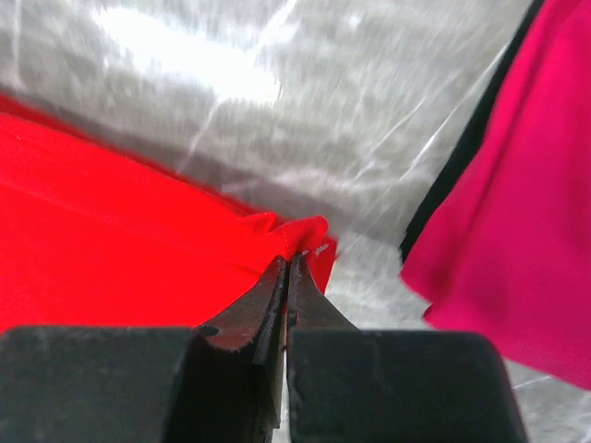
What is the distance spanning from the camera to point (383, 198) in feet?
0.753

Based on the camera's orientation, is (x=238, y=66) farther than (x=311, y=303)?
Yes

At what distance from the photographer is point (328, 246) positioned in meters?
0.230

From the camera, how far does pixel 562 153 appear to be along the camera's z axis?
0.556 ft

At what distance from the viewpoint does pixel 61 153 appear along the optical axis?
0.211 m

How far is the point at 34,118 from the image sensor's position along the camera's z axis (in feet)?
0.790

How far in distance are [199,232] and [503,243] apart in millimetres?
163

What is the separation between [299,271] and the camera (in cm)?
12.3

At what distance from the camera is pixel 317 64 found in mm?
216

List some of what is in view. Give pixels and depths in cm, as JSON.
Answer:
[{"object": "crimson-magenta cloth shirt", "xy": [517, 231], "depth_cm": 18.0}]

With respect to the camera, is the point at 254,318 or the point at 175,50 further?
the point at 175,50

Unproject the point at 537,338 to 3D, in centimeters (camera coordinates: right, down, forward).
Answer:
(12.5, 6.3, 19.1)

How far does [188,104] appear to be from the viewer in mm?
232

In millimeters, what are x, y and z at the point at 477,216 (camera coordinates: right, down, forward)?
(87, -2, 180)

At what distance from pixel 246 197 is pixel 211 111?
6.0 cm

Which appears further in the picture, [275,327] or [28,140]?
[28,140]

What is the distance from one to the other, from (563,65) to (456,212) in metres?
0.079

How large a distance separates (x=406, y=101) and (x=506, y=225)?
90 millimetres
